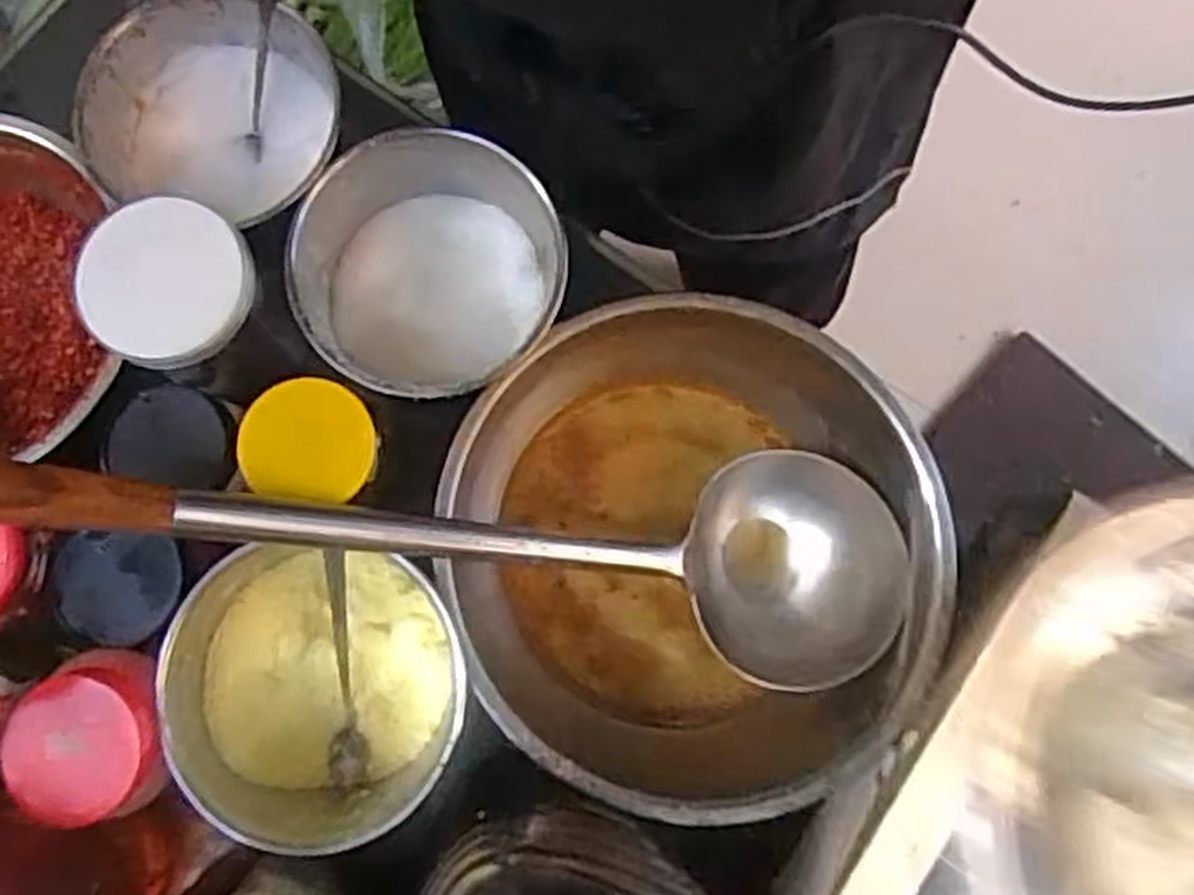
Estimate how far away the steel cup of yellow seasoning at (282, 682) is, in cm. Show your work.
Edge pixels: (156, 696), (469, 696)
Actual size ≈ 17.2 cm
Size in the image = 469 - 156 = 313 px
Focal length ≈ 1000 px
Depth = focal length × actual size / size in the image = 1000 × 17.2 / 313 = 55.0 cm
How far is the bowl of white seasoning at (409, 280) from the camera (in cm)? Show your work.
Edge pixels: (285, 263), (569, 263)
Actual size ≈ 17.0 cm
Size in the image = 569 - 285 = 284 px
Depth = focal length × actual size / size in the image = 1000 × 17.0 / 284 = 59.9 cm
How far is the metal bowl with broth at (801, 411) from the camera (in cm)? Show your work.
Edge pixels: (693, 294), (693, 828)
Actual size ≈ 30.8 cm
Size in the image = 828 - 294 = 534 px
Depth = focal length × actual size / size in the image = 1000 × 30.8 / 534 = 57.7 cm
